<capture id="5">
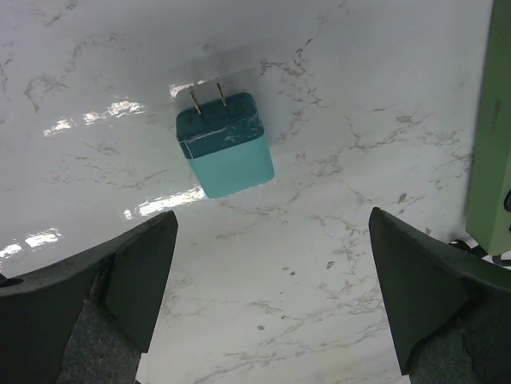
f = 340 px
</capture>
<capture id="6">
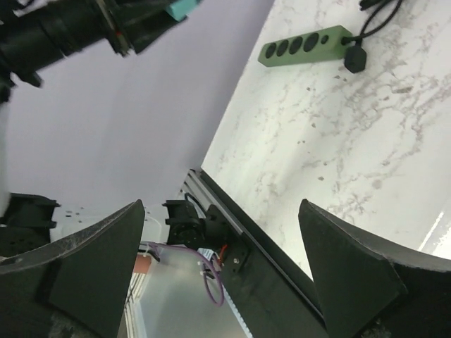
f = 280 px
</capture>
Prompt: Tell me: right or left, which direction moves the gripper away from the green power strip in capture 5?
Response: left

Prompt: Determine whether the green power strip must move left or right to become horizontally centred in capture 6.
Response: left

